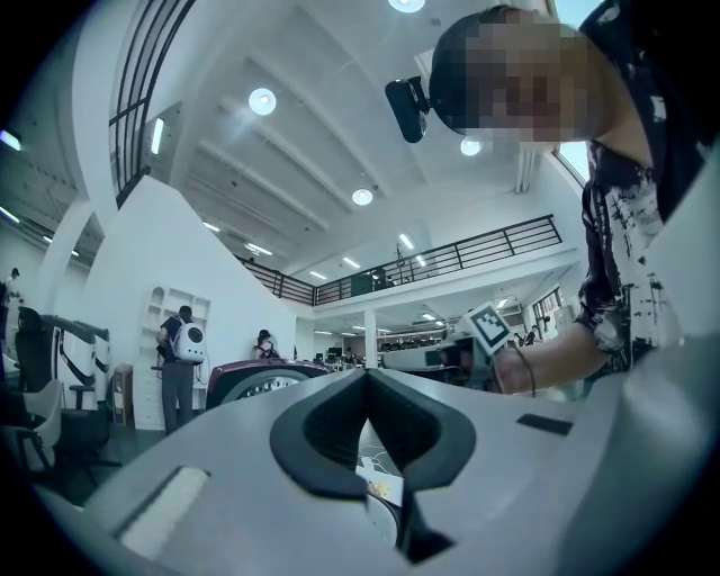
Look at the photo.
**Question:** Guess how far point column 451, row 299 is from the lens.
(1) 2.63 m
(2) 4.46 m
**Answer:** (2)

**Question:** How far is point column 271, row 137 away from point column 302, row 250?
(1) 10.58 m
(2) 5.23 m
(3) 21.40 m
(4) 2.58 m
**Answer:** (2)

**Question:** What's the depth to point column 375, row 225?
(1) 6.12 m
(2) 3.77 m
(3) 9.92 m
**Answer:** (1)

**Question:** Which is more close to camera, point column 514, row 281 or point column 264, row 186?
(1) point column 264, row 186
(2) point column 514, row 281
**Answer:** (2)

